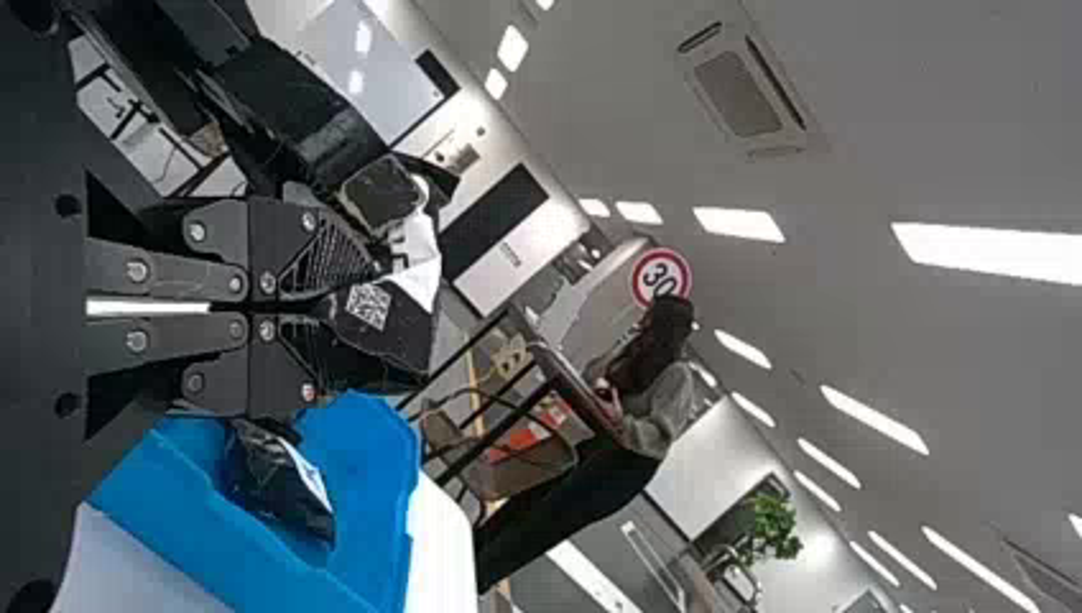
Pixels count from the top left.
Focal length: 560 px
- After a left-right mirror of this image, would the black package sit in the left or right half?
- right
- Should the camera swing right or left to bring the blue bin at x=269, y=568 toward the centre of the view?
- left
